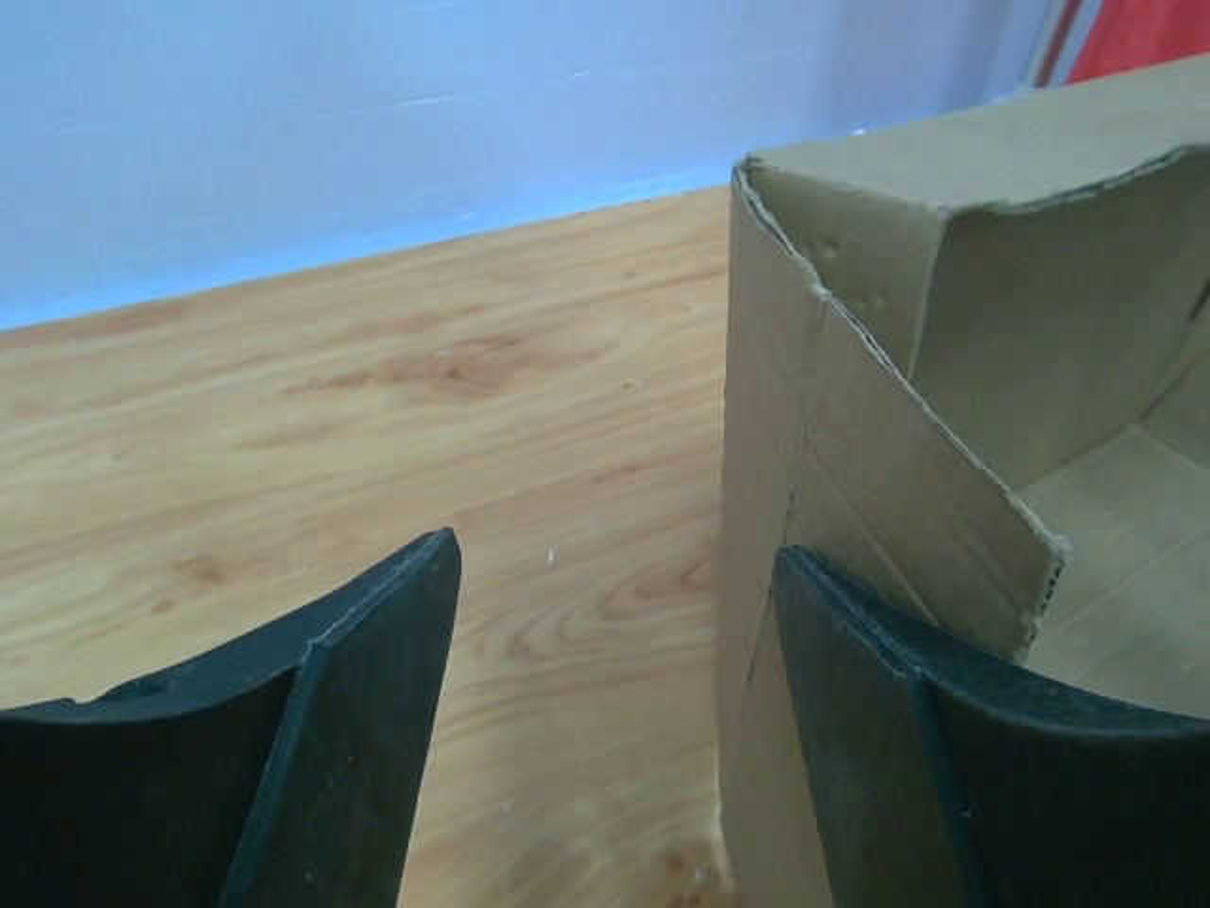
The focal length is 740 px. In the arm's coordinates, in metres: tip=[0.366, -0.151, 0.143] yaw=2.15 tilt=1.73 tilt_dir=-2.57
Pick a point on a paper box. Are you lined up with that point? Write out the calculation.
Paper box: pixel (968, 477)
Going straight down, the gripper lands at: (616, 826)
Offset right in the picture ~ 0.049 m
Offset up in the picture ~ -0.028 m (measured in the arm's xy plane; from this camera angle, the point appears above the landing spot)
Picture right, in the arm's axes = (cos(yaw), sin(yaw)) = (cos(2.15), sin(2.15)) = (-0.547, 0.837)
Picture up, in the arm's axes = (-sin(yaw), cos(yaw)) = (-0.837, -0.547)
Move = offset right * picture right + offset up * picture up = 0.049 * (-0.547, 0.837) + (-0.028) * (-0.837, -0.547) = (-0.003, 0.056) m
New position = tip + move = (0.366, -0.151) + (-0.003, 0.056) = (0.363, -0.095) m
Length of the move = sqrt((-0.003)**2 + 0.056**2) = 0.056 m
Lined up (within 0.02 m)? 0.056 >= 0.02, so no
